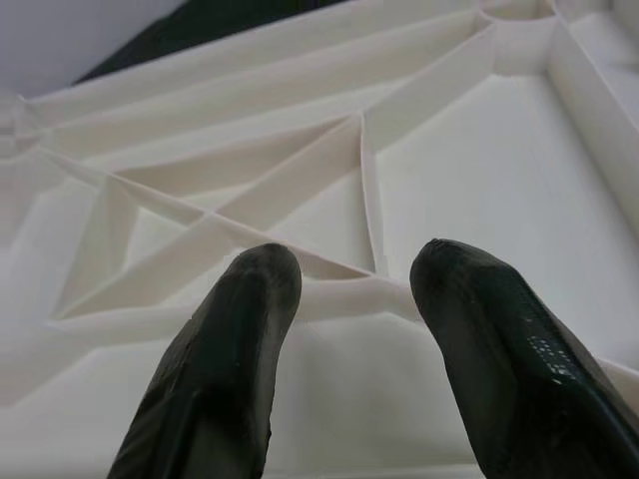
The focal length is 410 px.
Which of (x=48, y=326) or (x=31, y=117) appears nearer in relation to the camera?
(x=48, y=326)

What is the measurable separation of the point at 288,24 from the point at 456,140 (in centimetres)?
12.1

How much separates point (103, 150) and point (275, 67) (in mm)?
122

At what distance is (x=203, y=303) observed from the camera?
7.2 centimetres

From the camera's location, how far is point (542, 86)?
0.187 m

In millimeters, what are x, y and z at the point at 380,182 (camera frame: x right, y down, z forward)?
(25, -25, 181)

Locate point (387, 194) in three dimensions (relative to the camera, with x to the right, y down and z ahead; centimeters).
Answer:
(2.7, -1.9, 17.6)

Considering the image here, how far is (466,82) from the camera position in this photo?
0.645ft

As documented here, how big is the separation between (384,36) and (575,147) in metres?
0.110

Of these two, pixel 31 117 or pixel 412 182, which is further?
pixel 31 117

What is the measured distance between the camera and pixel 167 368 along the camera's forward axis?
2.45 inches

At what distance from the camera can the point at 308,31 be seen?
227 mm

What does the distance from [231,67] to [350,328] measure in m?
0.176

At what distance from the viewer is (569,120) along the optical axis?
0.171 m

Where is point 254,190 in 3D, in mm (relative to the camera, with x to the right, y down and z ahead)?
(-30, -21, 173)

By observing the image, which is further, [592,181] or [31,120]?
[31,120]

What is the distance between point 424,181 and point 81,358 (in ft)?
0.532

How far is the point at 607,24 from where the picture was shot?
18.5 cm

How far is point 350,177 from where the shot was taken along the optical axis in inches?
7.26

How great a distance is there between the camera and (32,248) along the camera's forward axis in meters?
0.217

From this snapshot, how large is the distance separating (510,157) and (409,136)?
0.047 meters
